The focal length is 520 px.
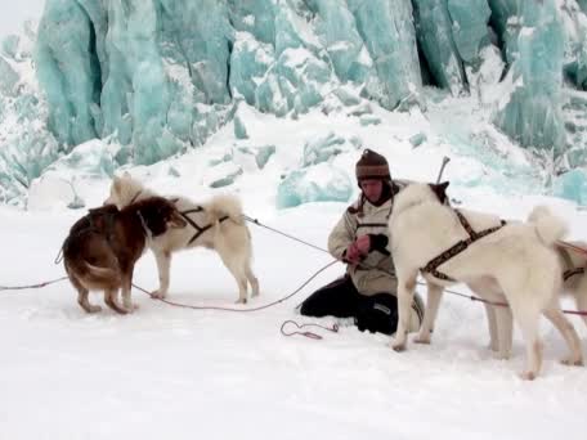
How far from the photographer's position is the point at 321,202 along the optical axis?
43.9 feet

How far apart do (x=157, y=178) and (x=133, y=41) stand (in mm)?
6147

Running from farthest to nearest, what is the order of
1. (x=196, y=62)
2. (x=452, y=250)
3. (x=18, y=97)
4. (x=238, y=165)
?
(x=18, y=97), (x=196, y=62), (x=238, y=165), (x=452, y=250)

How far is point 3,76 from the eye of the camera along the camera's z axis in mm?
29780

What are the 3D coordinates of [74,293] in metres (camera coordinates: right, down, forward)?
(-1.92, 0.65, 4.42)

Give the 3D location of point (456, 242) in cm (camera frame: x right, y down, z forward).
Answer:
(81, 11, 261)

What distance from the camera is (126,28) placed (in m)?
21.0

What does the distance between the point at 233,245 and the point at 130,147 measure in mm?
19711

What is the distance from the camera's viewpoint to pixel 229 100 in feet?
71.9

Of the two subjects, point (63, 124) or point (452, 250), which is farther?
point (63, 124)

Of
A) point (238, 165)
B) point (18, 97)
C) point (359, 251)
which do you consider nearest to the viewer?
point (359, 251)

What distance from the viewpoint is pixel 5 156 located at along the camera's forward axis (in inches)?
986

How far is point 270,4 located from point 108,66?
8.33 m

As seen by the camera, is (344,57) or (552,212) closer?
(552,212)

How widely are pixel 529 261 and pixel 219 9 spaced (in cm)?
2072

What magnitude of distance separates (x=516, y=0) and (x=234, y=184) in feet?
47.1

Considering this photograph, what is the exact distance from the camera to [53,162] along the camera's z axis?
2472 cm

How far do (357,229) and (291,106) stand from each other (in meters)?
17.0

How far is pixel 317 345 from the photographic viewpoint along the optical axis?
9.05 feet

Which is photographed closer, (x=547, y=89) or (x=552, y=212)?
(x=552, y=212)

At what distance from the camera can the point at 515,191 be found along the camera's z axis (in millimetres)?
15988

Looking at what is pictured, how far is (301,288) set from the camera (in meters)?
4.64

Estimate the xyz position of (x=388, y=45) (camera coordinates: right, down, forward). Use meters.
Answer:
(3.68, -6.82, 20.44)
